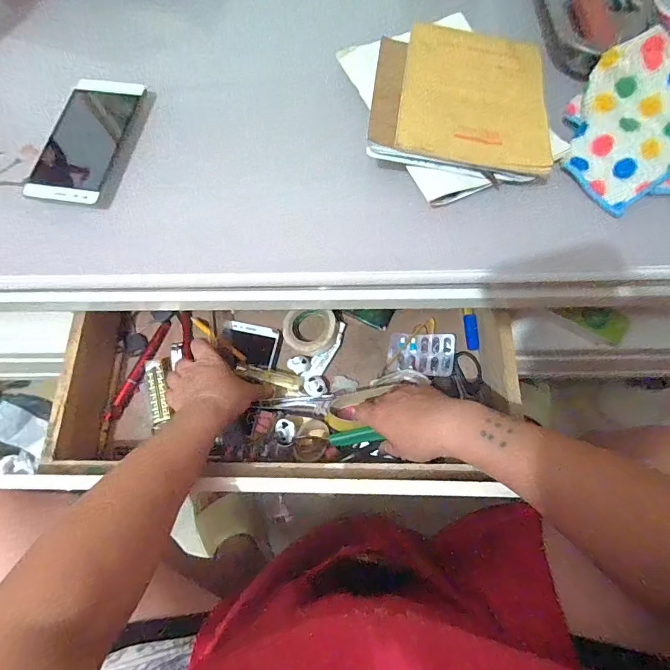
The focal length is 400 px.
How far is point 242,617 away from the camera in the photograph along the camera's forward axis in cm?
38.8

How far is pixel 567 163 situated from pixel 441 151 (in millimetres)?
117

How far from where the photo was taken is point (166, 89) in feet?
1.80

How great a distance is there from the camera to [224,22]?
531 mm

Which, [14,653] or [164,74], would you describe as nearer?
[14,653]

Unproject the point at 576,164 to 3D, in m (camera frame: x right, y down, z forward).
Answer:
(0.207, -0.146, 0.346)

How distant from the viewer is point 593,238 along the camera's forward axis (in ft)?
1.10

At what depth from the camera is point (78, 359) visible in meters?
0.45

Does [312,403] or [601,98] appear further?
[312,403]

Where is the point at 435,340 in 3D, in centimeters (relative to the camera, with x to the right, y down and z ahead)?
(12.5, 0.6, 50.2)

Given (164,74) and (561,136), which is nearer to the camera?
(561,136)

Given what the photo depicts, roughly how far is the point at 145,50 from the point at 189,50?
0.180ft

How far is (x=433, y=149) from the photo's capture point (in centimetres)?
33.0

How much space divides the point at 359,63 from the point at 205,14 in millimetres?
284

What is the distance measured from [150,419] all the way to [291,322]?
21.1 cm

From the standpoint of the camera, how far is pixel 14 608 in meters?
0.21

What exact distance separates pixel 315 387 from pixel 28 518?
30.6 cm

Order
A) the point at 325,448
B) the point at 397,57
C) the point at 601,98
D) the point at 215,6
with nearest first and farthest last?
the point at 601,98
the point at 397,57
the point at 325,448
the point at 215,6

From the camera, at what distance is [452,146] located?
331mm

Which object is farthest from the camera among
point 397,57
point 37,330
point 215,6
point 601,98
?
point 37,330

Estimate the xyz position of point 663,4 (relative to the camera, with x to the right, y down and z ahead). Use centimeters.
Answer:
(32.0, -32.2, 39.3)

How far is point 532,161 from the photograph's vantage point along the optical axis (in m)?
0.33

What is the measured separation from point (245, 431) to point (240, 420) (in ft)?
0.04
